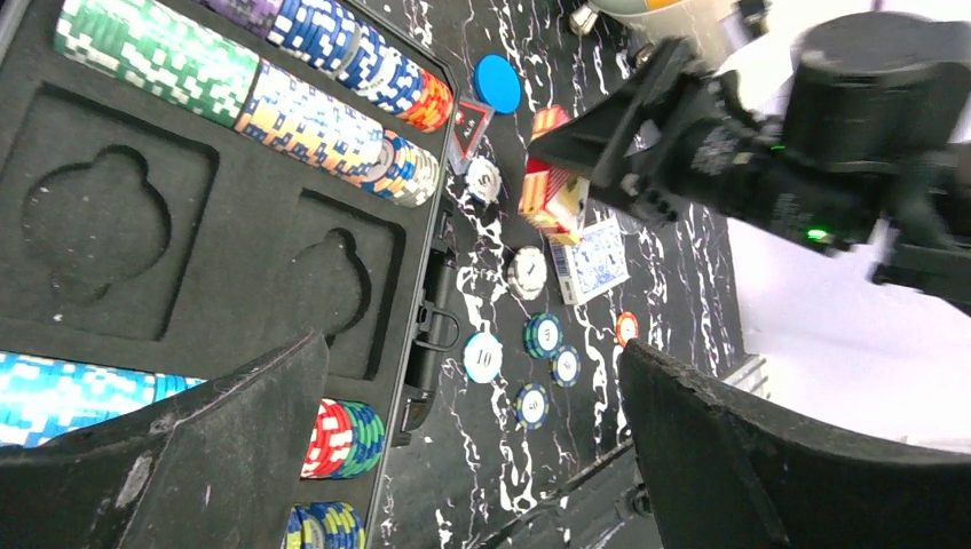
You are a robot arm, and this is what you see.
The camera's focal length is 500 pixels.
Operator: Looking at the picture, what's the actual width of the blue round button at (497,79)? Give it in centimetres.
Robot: Roughly 4.9 centimetres.
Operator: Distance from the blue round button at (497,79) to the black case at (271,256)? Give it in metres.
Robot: Approximately 0.270 metres.
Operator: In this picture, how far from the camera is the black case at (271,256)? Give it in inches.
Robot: It's roughly 9.5 inches from the lens.
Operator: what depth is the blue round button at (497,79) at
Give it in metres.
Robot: It's 0.424 metres away.
